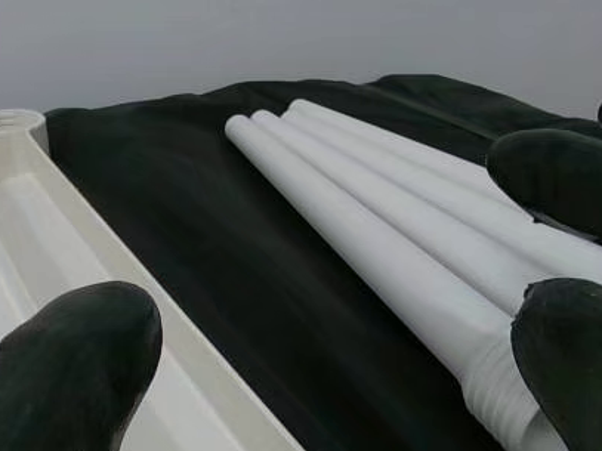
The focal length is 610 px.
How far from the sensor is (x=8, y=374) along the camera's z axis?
67 millimetres

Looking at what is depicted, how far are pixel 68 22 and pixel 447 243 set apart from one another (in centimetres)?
40.0

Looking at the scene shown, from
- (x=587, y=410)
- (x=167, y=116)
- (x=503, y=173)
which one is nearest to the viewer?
(x=587, y=410)

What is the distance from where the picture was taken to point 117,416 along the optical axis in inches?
3.09

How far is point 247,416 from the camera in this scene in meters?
0.217

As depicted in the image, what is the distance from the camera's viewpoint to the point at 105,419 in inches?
2.91

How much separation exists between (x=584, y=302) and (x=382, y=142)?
0.346m

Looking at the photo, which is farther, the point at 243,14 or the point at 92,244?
the point at 243,14

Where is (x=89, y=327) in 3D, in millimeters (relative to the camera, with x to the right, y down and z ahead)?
(-28, 14, 79)

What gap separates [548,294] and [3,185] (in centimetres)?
37.0

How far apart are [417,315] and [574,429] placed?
18.4 cm

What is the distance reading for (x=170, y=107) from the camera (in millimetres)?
529

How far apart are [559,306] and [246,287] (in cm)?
23.9

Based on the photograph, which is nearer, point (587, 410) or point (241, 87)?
point (587, 410)

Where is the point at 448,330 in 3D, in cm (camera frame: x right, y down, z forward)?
(6.2, 4.4, 24.7)

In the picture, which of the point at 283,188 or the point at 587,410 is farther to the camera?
the point at 283,188

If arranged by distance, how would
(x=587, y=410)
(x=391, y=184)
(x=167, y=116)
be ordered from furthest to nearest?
(x=167, y=116), (x=391, y=184), (x=587, y=410)

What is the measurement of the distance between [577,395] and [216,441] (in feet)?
0.526

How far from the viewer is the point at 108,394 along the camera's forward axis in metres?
0.075

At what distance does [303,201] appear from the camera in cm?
36.8

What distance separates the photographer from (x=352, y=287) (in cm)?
32.3

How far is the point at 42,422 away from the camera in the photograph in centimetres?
6.2

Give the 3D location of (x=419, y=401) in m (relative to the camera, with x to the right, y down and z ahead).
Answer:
(0.051, 0.076, 0.253)
